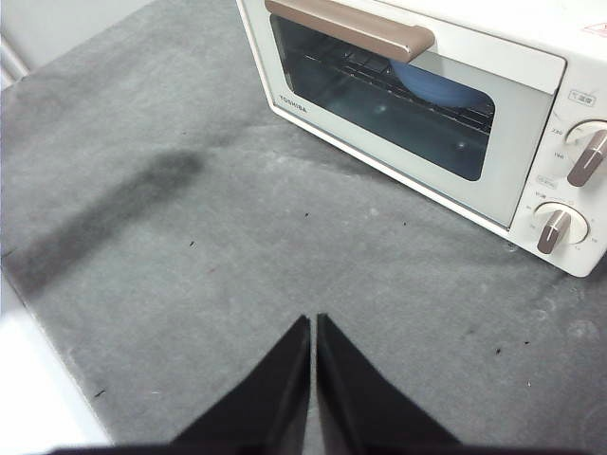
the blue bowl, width 2.1 cm
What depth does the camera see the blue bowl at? 30.4 cm
